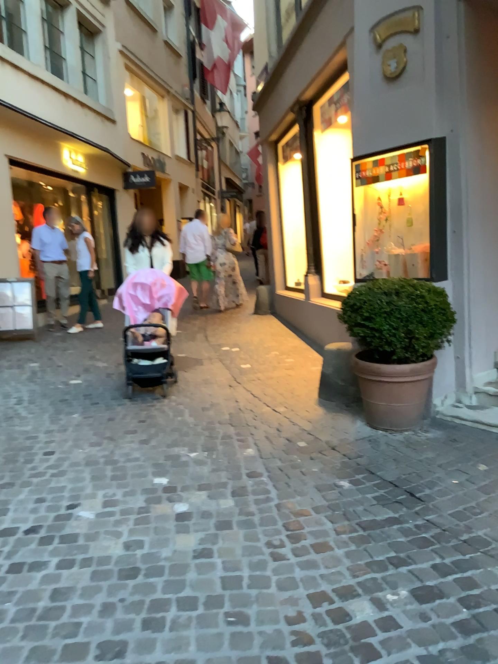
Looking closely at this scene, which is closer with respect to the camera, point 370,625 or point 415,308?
point 370,625

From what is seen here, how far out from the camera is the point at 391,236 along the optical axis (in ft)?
14.1

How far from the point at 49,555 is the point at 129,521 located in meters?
0.40

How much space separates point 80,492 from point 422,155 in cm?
315

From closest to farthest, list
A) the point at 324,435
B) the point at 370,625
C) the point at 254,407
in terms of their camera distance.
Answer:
the point at 370,625 → the point at 324,435 → the point at 254,407

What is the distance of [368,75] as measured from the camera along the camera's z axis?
13.8 feet

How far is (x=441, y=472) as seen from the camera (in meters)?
3.07

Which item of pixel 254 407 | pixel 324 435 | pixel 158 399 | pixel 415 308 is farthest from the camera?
pixel 158 399

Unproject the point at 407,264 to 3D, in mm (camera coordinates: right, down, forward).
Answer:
(1213, -458, 4195)

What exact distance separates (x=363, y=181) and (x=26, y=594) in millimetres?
3588

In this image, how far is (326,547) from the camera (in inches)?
93.5

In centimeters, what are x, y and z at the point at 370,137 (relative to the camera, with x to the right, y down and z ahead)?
(95, -144, 423)

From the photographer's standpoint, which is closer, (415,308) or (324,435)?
(415,308)

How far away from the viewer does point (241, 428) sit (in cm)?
396

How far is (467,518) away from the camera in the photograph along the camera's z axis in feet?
8.41

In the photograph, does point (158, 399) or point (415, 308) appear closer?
point (415, 308)

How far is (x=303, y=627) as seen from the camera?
74.4 inches

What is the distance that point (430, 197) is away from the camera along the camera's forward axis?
3922 millimetres

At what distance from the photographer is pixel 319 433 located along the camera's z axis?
3.79 meters

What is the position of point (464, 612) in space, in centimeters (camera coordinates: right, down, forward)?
(76, 101, 193)

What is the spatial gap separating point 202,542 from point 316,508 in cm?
62

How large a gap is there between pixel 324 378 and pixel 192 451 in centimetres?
152

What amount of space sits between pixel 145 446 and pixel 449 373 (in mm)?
2221
